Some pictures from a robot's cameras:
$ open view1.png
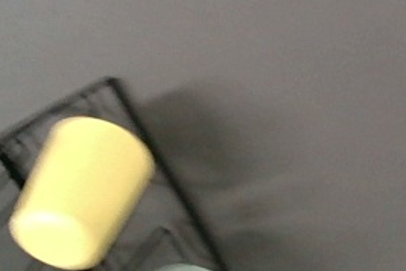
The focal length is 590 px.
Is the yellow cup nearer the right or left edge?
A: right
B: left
B

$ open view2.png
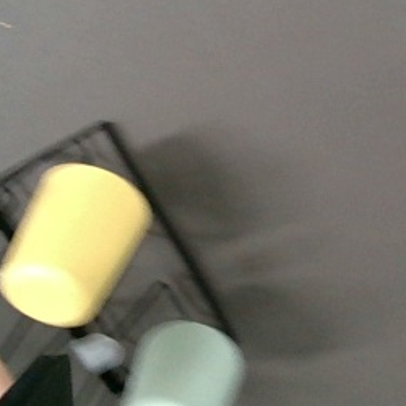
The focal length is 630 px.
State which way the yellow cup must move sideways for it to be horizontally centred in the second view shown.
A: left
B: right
B

